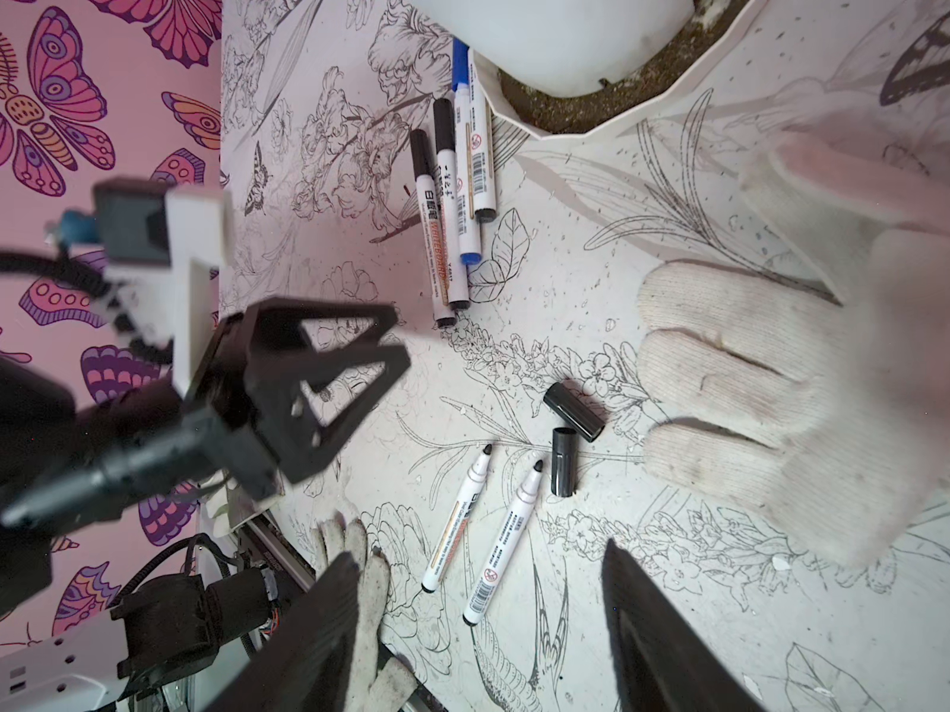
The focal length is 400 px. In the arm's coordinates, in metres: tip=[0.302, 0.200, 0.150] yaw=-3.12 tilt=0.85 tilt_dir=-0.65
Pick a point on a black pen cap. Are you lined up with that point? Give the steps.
Black pen cap: pixel (562, 401)
Going straight down, the gripper lands at: (657, 461)
Gap right in the picture ≈ -0.047 m
Gap up in the picture ≈ 0.024 m
Picture right, in the arm's axes = (cos(yaw), sin(yaw)) = (cos(-3.12), sin(-3.12)) = (-1.000, -0.022)
Picture up, in the arm's axes = (-sin(yaw), cos(yaw)) = (0.022, -1.000)
Move = gap right * picture right + gap up * picture up = -0.047 * (-1.000, -0.022) + 0.024 * (0.022, -1.000) = (0.048, -0.023) m
Target = tip + move = (0.302, 0.200) + (0.048, -0.023) = (0.350, 0.177) m
Length of the move = sqrt(0.048^2 + (-0.023)^2) = 0.053 m
Lined up (within 0.02 m)? 0.053 >= 0.02, so no
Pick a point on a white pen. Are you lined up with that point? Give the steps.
White pen: pixel (475, 478)
Going straight down, the gripper lands at: (657, 461)
Gap right in the picture ≈ -0.113 m
Gap up in the picture ≈ -0.028 m
Picture right, in the arm's axes = (cos(yaw), sin(yaw)) = (cos(-3.12), sin(-3.12)) = (-1.000, -0.022)
Picture up, in the arm's axes = (-sin(yaw), cos(yaw)) = (0.022, -1.000)
Move = gap right * picture right + gap up * picture up = -0.113 * (-1.000, -0.022) + (-0.028) * (0.022, -1.000) = (0.112, 0.030) m
Target = tip + move = (0.302, 0.200) + (0.112, 0.030) = (0.414, 0.230) m
Length of the move = sqrt(0.112^2 + 0.030^2) = 0.116 m
Lined up (within 0.02 m)? 0.116 >= 0.02, so no
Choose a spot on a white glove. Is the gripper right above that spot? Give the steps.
White glove: pixel (372, 688)
Going straight down, the gripper lands at: (657, 461)
Gap right in the picture ≈ -0.243 m
Gap up in the picture ≈ -0.226 m
Picture right, in the arm's axes = (cos(yaw), sin(yaw)) = (cos(-3.12), sin(-3.12)) = (-1.000, -0.022)
Picture up, in the arm's axes = (-sin(yaw), cos(yaw)) = (0.022, -1.000)
Move = gap right * picture right + gap up * picture up = -0.243 * (-1.000, -0.022) + (-0.226) * (0.022, -1.000) = (0.238, 0.231) m
Target = tip + move = (0.302, 0.200) + (0.238, 0.231) = (0.540, 0.431) m
Length of the move = sqrt(0.238^2 + 0.231^2) = 0.332 m
Lined up (within 0.02 m)? 0.332 >= 0.02, so no
